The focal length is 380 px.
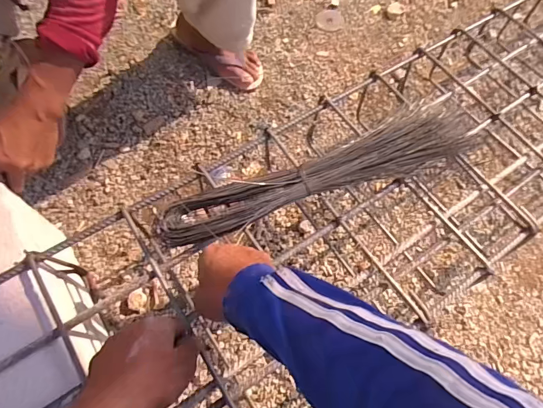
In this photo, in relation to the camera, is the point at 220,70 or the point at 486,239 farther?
the point at 220,70

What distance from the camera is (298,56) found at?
0.937m

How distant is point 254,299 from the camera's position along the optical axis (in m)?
0.311

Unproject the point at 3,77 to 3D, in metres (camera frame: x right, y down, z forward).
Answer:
(-0.418, -0.197, 0.586)

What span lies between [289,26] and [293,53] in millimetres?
103

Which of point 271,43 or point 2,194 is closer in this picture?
point 2,194

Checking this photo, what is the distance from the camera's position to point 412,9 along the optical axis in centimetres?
104.5

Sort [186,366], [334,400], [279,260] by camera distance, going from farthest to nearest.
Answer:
[279,260] → [186,366] → [334,400]

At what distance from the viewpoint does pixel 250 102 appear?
33.84 inches

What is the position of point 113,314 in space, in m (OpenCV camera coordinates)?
(-0.264, 0.185, 0.628)

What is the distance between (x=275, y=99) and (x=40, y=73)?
1.631ft

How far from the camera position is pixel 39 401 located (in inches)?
15.37

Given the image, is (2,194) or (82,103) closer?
(2,194)

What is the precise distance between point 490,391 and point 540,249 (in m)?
0.690

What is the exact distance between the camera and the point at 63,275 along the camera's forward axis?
1.708 feet

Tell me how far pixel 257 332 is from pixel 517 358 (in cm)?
57.4

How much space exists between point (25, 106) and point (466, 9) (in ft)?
3.679

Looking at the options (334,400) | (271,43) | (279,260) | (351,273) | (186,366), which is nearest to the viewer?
(334,400)

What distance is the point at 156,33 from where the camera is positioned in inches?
36.92

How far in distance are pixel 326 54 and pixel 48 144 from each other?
68.4cm

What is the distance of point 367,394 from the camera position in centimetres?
24.1

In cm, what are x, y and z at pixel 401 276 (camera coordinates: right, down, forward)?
(24.3, 13.5, 70.5)

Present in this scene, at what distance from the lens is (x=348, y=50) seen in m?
0.964
